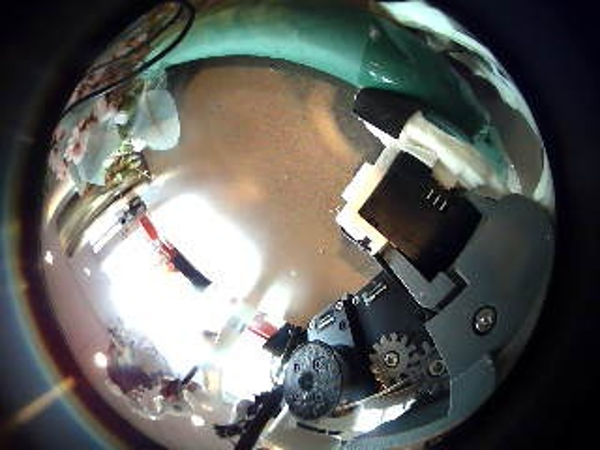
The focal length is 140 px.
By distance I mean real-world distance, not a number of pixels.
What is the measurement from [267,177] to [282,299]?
0.214m

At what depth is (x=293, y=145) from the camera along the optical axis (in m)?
0.079

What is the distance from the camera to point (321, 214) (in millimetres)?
100

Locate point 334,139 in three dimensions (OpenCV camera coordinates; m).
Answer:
(0.021, -0.044, 0.068)

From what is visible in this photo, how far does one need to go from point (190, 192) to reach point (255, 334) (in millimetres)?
3595

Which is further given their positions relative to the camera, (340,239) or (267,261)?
(267,261)

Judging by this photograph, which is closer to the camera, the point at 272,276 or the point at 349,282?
the point at 349,282

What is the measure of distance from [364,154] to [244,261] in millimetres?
196

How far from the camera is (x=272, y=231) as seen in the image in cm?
13.2

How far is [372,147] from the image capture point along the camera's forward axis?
62 mm

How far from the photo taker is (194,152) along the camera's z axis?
11.4cm

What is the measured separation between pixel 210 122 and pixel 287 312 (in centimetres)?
33.2

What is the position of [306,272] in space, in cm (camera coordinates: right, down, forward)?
(1.2, 5.7, 15.0)

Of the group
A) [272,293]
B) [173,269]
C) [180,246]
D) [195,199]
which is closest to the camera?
[195,199]

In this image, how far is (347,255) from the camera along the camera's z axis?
0.112 metres

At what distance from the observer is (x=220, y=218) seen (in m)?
0.158

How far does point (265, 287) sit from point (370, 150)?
241 mm

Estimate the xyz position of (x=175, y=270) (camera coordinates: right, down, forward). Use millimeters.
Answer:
(-1001, 414, 909)

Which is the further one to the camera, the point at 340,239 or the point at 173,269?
the point at 173,269

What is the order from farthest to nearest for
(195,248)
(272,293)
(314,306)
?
(195,248), (272,293), (314,306)

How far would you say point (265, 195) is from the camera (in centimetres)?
11.0

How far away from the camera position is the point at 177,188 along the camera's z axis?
0.549 ft

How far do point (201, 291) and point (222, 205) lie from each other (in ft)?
3.768
